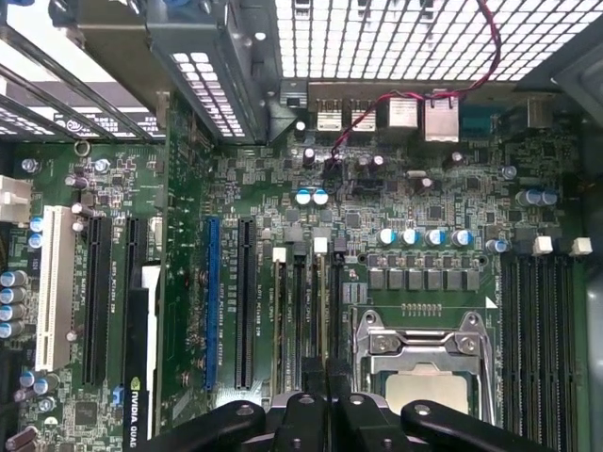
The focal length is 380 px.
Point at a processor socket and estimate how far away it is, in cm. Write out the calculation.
Location: (424, 378)
Edges: (385, 388), (466, 388)
Size in the image = 466 − 385 = 81 px
True size ≈ 4.2 cm
Distance from the camera = focal length × true size ÷ size in the image = 380 × 4.2 ÷ 81 = 19.7 cm
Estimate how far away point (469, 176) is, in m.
0.208
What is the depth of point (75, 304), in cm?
20.4
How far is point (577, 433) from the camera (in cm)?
19.7
